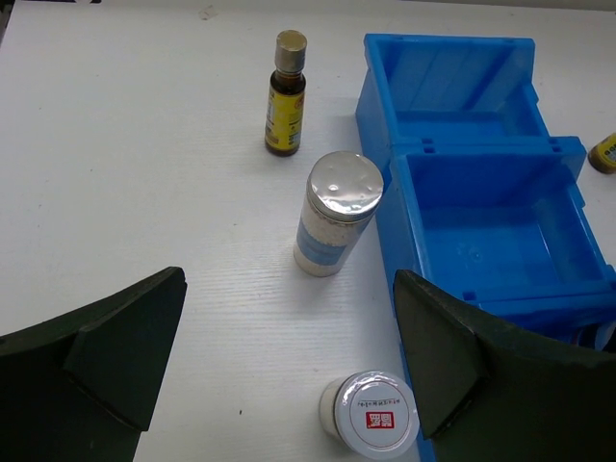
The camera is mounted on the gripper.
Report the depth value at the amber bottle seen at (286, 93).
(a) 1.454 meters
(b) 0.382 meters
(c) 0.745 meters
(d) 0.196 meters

(b)

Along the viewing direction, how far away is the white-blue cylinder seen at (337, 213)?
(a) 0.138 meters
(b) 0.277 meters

(b)

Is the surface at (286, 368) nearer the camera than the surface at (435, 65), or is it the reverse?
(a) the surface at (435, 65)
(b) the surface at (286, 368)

(b)

